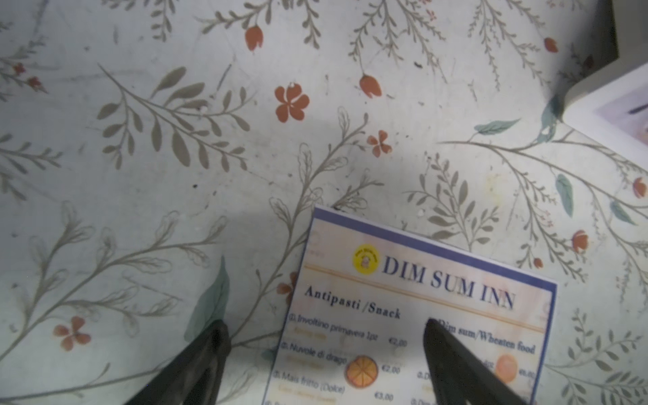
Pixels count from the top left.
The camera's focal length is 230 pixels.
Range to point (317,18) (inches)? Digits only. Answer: 4.2
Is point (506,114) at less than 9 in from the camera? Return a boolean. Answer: True
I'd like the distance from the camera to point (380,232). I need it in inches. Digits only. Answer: 4.3
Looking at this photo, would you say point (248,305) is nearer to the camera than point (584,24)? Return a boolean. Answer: True
